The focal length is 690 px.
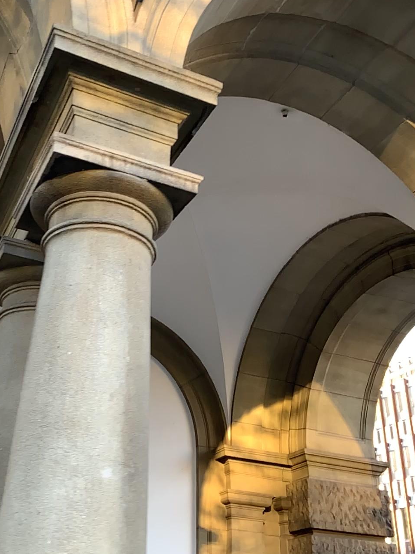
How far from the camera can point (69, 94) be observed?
7.54ft

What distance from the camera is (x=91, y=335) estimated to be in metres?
1.96

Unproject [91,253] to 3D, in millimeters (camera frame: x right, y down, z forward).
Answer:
(-349, -70, 2077)

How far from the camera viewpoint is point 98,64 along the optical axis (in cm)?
229

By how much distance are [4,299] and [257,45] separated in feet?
7.01

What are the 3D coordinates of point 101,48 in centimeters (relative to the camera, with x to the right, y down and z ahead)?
(-36, -77, 232)

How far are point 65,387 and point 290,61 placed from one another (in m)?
2.87

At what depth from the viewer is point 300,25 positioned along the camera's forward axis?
3857 mm

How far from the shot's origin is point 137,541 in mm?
1780

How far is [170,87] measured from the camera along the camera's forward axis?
238 centimetres

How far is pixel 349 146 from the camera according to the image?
4687mm

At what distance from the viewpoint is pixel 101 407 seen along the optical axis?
187 cm

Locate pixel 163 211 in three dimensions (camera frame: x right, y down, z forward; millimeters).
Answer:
(-148, -219, 2314)

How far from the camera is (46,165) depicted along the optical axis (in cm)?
220

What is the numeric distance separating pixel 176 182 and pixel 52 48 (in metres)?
0.63
